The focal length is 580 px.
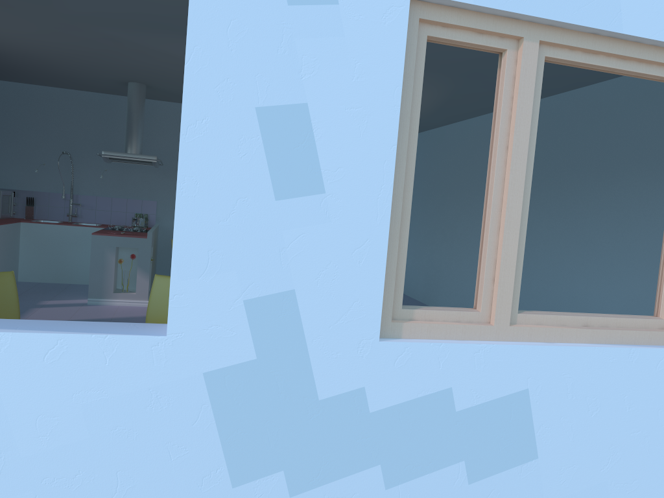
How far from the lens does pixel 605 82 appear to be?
495 centimetres

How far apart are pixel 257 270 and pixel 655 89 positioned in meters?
3.86

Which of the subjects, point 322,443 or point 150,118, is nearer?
point 322,443

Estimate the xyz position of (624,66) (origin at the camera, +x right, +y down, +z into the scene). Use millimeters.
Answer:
(1215, -759, 2391)

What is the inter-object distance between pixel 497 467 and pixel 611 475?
0.56 meters

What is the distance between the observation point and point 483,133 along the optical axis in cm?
687

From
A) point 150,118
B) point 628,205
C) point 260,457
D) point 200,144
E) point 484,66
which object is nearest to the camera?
point 200,144

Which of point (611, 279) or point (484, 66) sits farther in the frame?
point (484, 66)

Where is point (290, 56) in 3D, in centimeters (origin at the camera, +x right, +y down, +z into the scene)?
(-14, -66, 196)

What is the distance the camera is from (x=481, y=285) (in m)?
2.32

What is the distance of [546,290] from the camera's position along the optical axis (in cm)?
523

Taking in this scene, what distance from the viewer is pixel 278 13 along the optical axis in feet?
6.36

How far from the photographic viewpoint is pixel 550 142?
18.2 feet

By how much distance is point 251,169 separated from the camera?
77.1 inches

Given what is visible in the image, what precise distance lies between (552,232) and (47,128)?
638 cm

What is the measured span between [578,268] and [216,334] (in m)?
3.76

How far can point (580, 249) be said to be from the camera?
190 inches

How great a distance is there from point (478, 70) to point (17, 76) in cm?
554

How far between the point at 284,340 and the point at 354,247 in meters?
0.41

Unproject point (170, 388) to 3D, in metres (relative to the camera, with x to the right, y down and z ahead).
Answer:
(-0.55, 0.47, 1.95)

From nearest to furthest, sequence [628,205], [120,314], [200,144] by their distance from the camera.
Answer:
[200,144] → [628,205] → [120,314]

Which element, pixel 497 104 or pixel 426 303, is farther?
pixel 426 303

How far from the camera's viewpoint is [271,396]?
204 centimetres
